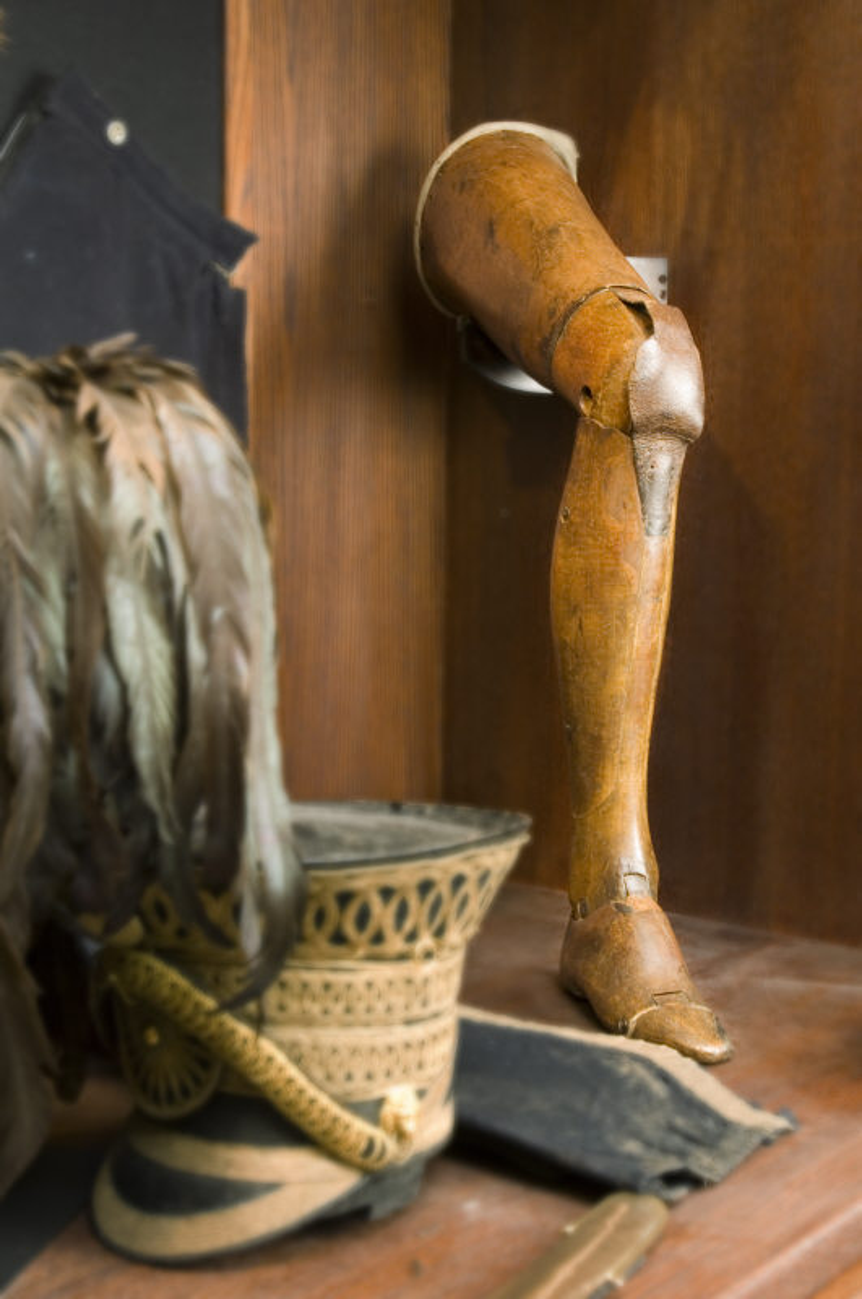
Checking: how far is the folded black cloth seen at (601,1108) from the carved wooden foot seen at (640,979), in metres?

I'd say 0.181 m.

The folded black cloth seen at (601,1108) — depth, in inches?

53.0 in.

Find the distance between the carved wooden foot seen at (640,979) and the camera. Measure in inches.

The camera is 59.7 in from the carved wooden foot seen at (640,979).

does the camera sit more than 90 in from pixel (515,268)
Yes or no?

No

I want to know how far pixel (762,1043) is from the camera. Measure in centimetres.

Maybe 154.1 cm.

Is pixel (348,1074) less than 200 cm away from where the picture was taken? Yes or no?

Yes

